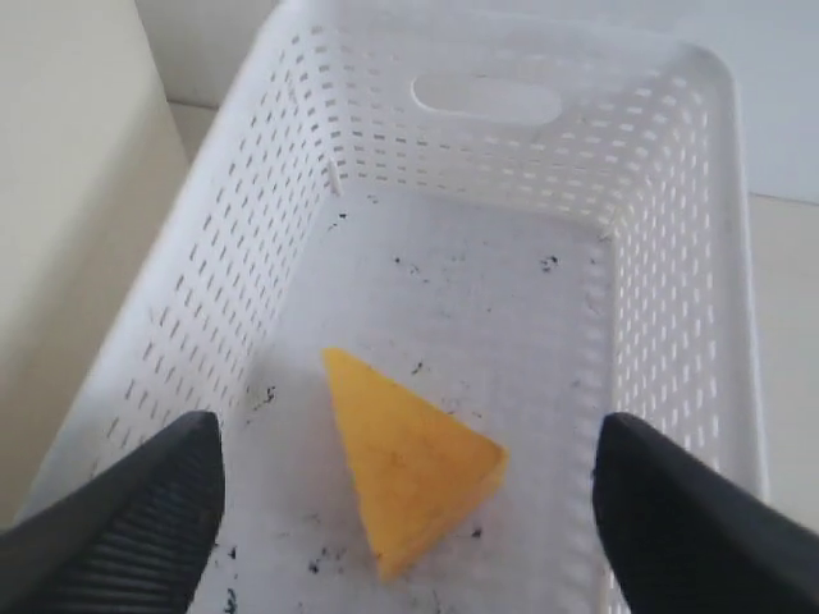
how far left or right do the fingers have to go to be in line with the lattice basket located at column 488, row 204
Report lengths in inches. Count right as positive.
1.4
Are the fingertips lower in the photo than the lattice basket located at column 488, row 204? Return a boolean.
true
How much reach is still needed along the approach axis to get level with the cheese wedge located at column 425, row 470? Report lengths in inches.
2.0
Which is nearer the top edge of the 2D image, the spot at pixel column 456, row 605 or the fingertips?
the fingertips
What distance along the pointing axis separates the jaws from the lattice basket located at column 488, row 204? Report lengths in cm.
16.2
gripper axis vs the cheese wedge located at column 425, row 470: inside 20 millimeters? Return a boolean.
false
